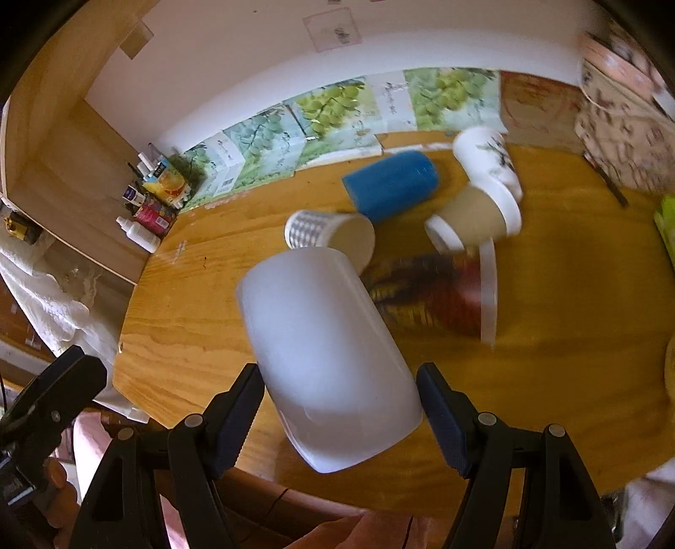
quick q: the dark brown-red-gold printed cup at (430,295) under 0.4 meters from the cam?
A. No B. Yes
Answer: B
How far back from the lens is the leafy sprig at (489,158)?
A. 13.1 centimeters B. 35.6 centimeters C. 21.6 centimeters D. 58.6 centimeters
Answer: C
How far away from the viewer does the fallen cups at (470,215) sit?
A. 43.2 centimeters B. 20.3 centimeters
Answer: B
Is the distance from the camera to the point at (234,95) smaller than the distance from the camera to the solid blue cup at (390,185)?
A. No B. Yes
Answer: A
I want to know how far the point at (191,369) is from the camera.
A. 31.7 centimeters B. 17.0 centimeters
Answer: A
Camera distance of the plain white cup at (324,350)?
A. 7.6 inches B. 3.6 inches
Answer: B
